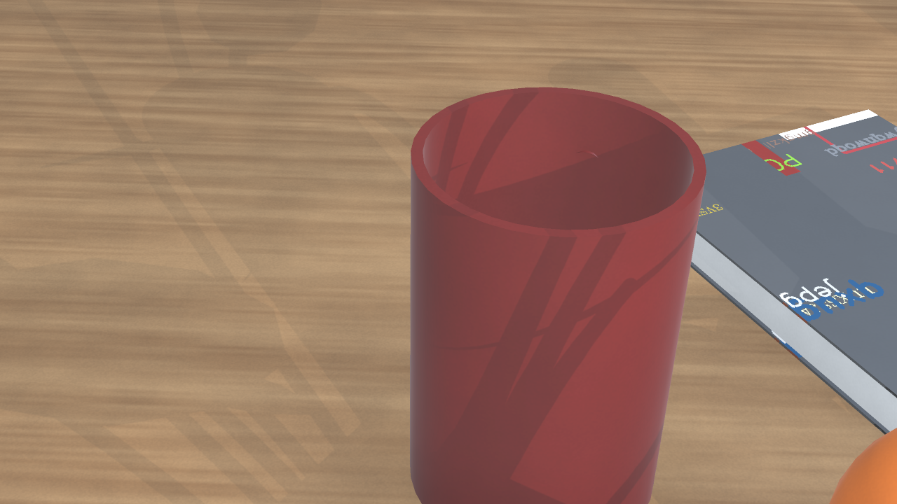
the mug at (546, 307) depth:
278 millimeters
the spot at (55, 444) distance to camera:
361 millimeters
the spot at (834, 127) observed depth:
501 millimeters
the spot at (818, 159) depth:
479 millimeters
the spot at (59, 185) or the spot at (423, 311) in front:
the spot at (423, 311)
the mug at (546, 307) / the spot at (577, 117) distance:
71 millimeters
